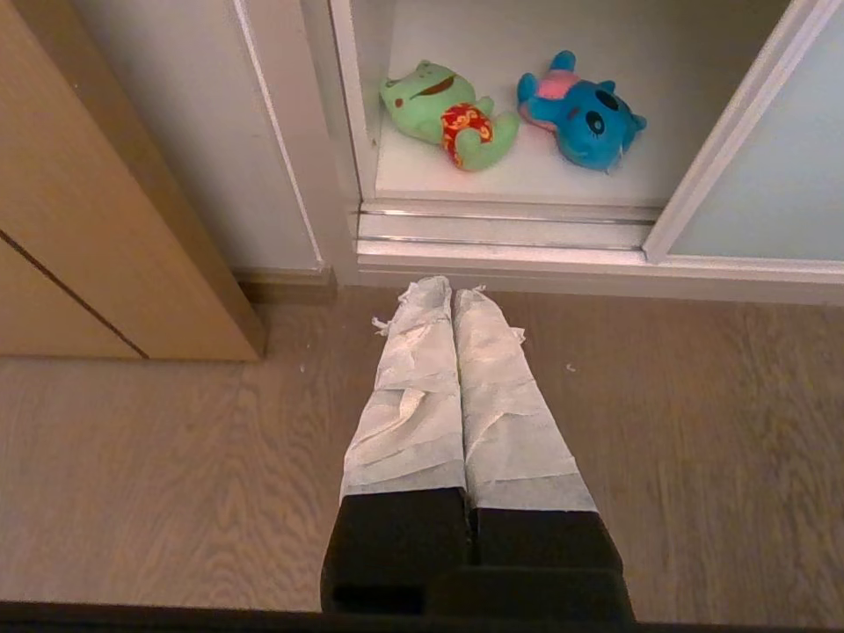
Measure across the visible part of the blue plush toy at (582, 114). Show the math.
Real span ~ 15.3 cm
Edge pixels: (544, 75), (622, 155)
Span in the image = sqrt((622 - 544)**2 + (155 - 75)**2) = 112 px
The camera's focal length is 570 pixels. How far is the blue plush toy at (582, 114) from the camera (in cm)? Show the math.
Depth = focal length * real span / span in the image = 570 * 15.3 / 112 = 77.9 cm
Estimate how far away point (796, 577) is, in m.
0.636
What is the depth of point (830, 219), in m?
0.638
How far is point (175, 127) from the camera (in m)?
0.532
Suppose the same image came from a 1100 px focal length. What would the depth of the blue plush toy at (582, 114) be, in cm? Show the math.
Depth = focal length * real span / span in the image = 1100 * 15.3 / 112 = 150.3 cm
